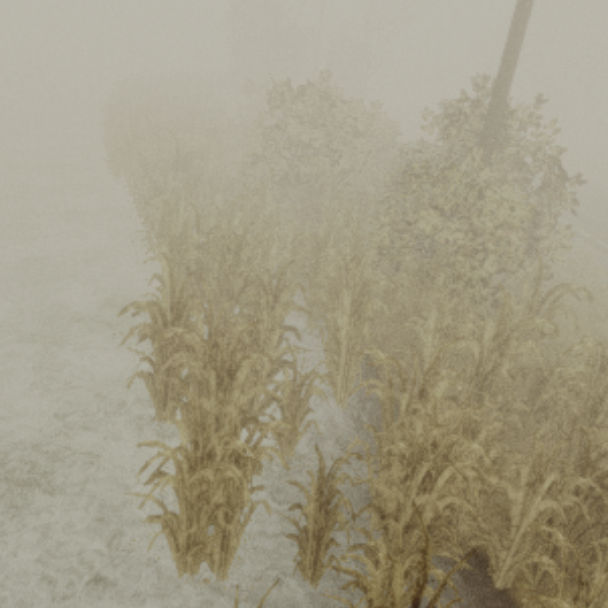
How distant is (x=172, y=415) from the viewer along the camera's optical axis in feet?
23.9

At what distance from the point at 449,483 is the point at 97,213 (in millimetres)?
13051

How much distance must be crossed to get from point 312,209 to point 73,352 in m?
8.68

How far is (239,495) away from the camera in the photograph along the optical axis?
482 cm

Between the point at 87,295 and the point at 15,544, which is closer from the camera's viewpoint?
the point at 15,544

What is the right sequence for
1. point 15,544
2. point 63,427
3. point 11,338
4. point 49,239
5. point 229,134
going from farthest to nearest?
1. point 229,134
2. point 49,239
3. point 11,338
4. point 63,427
5. point 15,544

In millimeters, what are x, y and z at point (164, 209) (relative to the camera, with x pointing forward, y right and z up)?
(12398, -2705, 1748)

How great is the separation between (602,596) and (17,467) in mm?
5625

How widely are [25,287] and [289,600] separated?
771cm

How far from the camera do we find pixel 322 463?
4.89m

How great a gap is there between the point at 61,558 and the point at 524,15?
10707mm

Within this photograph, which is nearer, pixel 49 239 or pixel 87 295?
pixel 87 295

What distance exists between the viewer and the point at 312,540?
515 cm

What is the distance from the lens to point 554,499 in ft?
17.8

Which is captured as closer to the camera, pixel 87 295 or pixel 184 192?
pixel 87 295

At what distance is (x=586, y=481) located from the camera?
5.28 meters

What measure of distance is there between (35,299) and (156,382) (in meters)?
4.35

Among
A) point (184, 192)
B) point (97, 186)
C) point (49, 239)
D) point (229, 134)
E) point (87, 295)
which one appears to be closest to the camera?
point (87, 295)

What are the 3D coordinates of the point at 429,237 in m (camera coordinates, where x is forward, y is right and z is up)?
(11.17, 1.96, 1.01)

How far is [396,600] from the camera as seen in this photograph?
3.47m

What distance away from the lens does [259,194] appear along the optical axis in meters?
12.9

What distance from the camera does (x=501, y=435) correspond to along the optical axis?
725 cm
